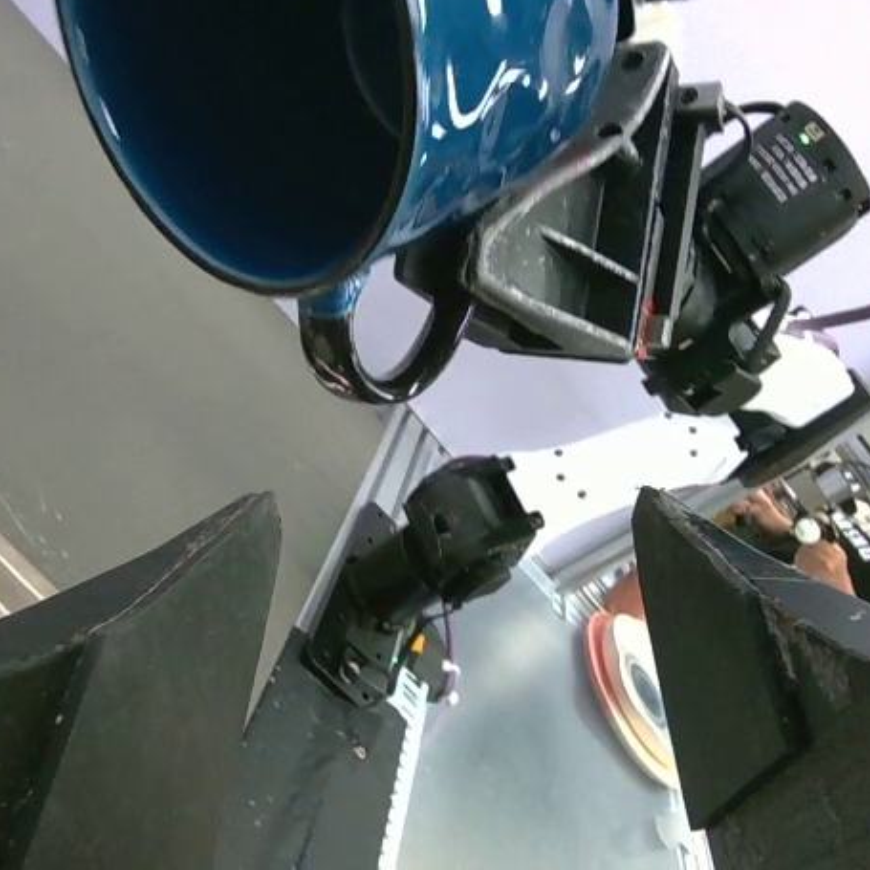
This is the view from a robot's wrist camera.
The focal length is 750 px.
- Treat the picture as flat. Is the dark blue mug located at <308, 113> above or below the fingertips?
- In the picture, the dark blue mug located at <308, 113> is above the fingertips.
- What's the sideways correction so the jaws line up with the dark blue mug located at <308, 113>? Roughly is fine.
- Probably 37 millimeters to the left.
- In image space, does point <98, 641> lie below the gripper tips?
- Yes.
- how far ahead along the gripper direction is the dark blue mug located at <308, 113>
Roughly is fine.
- Estimated 95 millimeters.
